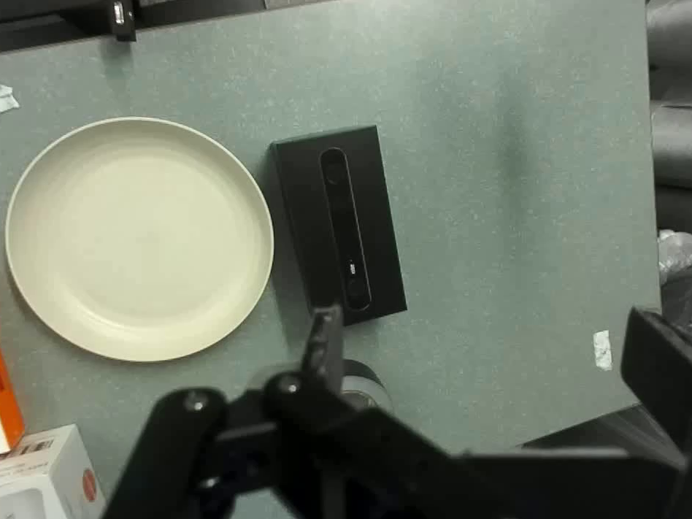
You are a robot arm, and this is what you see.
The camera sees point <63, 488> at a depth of 55.1 centimetres.
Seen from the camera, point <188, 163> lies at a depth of 57.1 centimetres.
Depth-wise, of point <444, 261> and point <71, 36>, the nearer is point <71, 36>.
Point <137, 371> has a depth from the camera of 61.5 centimetres.
